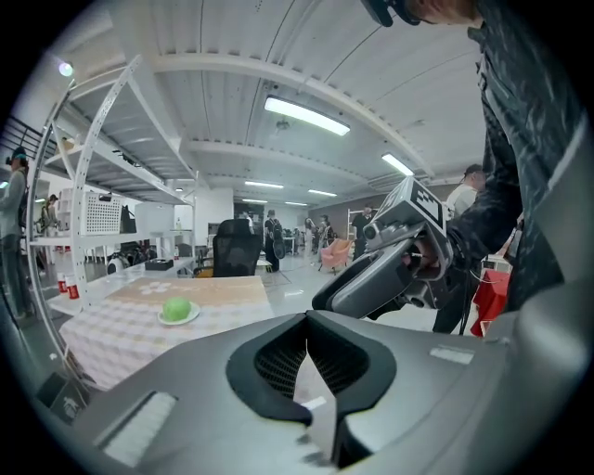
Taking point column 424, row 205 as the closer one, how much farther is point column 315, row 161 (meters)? 3.28
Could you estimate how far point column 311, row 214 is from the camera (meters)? 5.43
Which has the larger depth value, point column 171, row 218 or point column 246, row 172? point column 246, row 172
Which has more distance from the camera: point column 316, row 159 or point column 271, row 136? point column 316, row 159
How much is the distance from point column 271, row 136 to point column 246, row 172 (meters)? 2.52
